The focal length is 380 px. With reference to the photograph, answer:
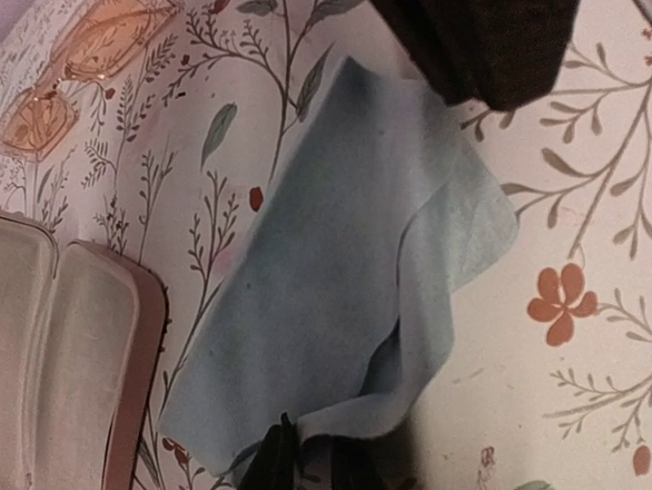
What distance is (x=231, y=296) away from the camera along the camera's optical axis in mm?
111

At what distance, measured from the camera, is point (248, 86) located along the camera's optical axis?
0.131m

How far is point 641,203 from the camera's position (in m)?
0.074

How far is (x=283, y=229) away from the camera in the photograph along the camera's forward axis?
109 mm

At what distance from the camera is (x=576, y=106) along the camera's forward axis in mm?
84

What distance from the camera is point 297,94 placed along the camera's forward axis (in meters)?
0.121

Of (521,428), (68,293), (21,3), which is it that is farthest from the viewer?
(21,3)

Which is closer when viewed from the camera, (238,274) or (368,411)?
(368,411)

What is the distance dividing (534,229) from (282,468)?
0.081 meters

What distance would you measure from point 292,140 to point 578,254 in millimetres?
90

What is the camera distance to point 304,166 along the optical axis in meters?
0.109

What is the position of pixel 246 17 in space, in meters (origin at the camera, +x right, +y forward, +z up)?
(-0.033, 0.140, 0.098)

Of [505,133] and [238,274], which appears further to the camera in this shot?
[238,274]

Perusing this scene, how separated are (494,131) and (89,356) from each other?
177mm

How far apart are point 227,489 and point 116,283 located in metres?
0.091

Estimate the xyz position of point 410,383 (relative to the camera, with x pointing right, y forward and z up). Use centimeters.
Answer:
(2.1, 8.9, -3.5)

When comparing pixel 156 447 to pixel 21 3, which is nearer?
pixel 156 447

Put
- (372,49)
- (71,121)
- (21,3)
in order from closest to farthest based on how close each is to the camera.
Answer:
(372,49) → (71,121) → (21,3)

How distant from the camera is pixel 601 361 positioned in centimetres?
7.3

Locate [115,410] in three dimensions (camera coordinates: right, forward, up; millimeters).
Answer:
(-75, 112, -59)

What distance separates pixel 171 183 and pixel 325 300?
0.264ft

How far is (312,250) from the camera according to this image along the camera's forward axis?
0.347 feet
